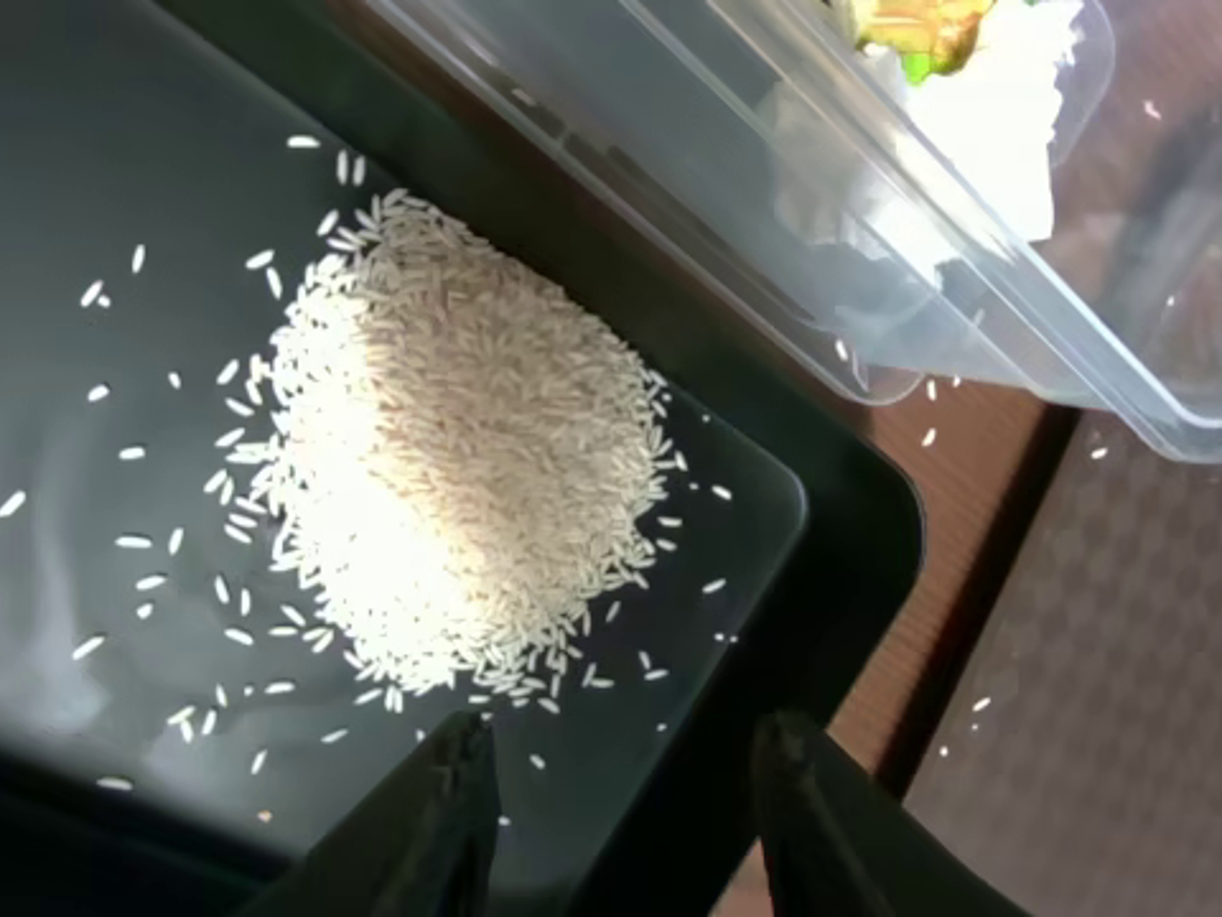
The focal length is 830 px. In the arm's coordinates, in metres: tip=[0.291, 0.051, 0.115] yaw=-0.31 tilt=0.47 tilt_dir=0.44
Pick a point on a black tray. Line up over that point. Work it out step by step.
Black tray: at (42, 136)
Spot straight below the gripper: (445, 528)
Offset right in the image ≈ -0.081 m
Offset up in the image ≈ 0.088 m
Image right, in the arm's axes = (cos(yaw), sin(yaw)) = (cos(-0.31), sin(-0.31)) = (0.952, -0.305)
Image up, in the arm's axes = (-sin(yaw), cos(yaw)) = (0.305, 0.952)
Move = offset right × image right + offset up × image up = -0.081 × (0.952, -0.305) + 0.088 × (0.305, 0.952) = (-0.050, 0.108) m
New position = tip + move = (0.291, 0.051) + (-0.050, 0.108) = (0.241, 0.159) m
Distance to move = √((-0.050)² + 0.108²) = 0.119 m
Already lined up (within 0.02 m)? 0.119 ≥ 0.02, so no
